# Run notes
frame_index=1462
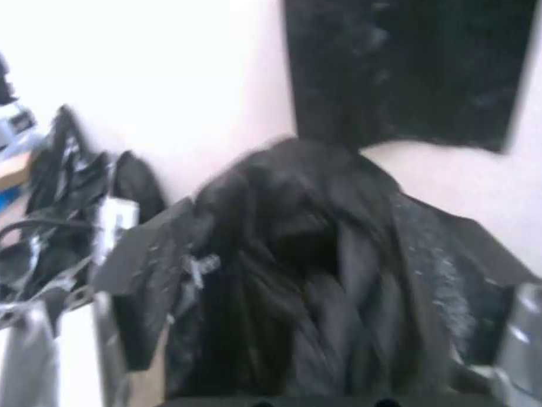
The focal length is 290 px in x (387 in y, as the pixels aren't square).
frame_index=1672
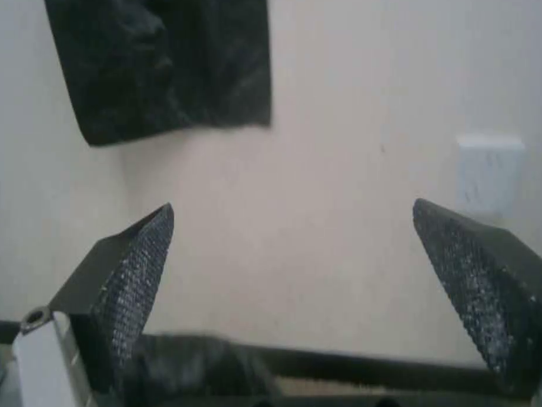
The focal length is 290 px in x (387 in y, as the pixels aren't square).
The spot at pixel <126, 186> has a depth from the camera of 53.4 cm.
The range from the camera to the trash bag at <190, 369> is 32.4 cm.
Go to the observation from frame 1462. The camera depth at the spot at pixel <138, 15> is 54.6 cm.
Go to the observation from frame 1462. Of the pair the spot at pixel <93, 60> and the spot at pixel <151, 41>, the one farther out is the spot at pixel <93, 60>.
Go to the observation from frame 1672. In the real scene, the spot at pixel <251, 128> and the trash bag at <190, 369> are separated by 28.2 cm, point to point.
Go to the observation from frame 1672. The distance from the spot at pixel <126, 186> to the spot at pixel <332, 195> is 37.9 cm.
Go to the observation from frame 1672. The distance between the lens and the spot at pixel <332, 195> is 49.1 cm.
